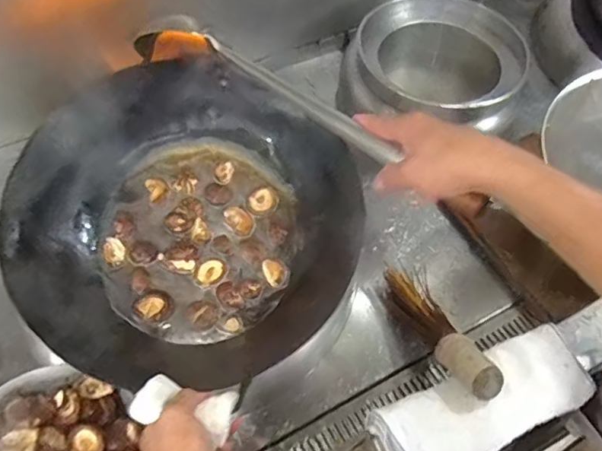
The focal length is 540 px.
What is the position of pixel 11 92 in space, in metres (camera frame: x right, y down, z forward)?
(-0.560, -0.257, 1.071)

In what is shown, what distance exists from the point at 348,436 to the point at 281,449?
102mm

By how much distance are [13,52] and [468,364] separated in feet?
3.22

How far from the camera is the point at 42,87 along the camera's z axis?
43.09 inches

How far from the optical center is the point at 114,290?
0.72 metres

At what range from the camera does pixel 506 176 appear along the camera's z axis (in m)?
0.46

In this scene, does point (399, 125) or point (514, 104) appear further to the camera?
point (514, 104)

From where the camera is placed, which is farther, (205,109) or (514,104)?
(514,104)

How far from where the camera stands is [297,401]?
83.3 cm

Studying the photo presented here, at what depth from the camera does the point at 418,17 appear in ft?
3.73

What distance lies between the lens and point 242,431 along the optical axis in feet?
2.60

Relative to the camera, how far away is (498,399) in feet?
2.41

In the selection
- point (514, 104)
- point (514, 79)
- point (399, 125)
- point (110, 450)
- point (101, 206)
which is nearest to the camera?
point (399, 125)

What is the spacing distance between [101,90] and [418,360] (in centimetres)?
61.8

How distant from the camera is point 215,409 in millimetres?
567

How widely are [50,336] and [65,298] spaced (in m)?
0.06

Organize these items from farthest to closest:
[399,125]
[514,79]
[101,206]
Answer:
[514,79] → [101,206] → [399,125]

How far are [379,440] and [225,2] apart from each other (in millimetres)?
1003

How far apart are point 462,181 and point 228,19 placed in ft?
3.15

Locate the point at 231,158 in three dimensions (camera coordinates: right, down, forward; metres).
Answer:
(-0.103, -0.099, 0.812)

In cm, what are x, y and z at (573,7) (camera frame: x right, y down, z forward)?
(61.2, -48.8, 122.1)

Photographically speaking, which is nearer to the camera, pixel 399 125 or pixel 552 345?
pixel 399 125

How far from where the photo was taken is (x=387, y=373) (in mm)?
845
